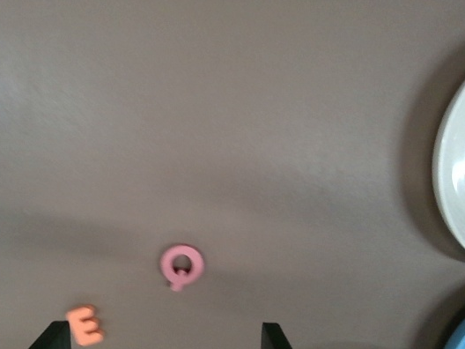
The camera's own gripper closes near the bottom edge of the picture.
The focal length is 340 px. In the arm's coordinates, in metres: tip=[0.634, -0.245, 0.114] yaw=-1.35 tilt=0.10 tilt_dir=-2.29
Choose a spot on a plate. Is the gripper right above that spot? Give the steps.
Plate: pixel (449, 159)
Spot straight below the gripper: (166, 268)
Offset right in the image ≈ 0.222 m
Offset up in the image ≈ 0.083 m
Image right, in the arm's axes = (cos(yaw), sin(yaw)) = (cos(-1.35), sin(-1.35)) = (0.219, -0.976)
Image up, in the arm's axes = (-sin(yaw), cos(yaw)) = (0.976, 0.219)
Move = offset right * image right + offset up * image up = 0.222 * (0.219, -0.976) + 0.083 * (0.976, 0.219) = (0.130, -0.198) m
New position = tip + move = (0.634, -0.245) + (0.130, -0.198) = (0.764, -0.443) m
Length of the move = sqrt(0.130^2 + (-0.198)^2) = 0.237 m
Lined up (within 0.02 m)? 0.237 >= 0.02, so no
